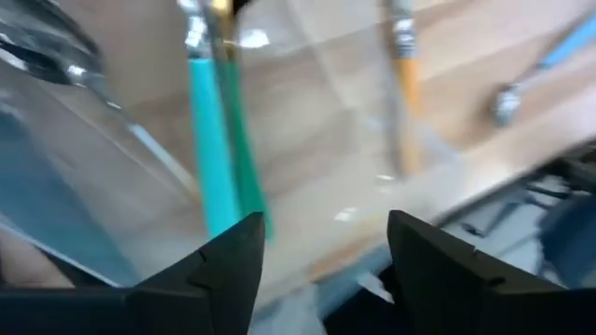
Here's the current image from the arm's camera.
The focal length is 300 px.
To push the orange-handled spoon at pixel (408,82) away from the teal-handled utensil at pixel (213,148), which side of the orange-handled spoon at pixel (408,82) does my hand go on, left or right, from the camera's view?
left
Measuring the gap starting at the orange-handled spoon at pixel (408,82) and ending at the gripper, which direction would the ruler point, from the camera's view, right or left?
left
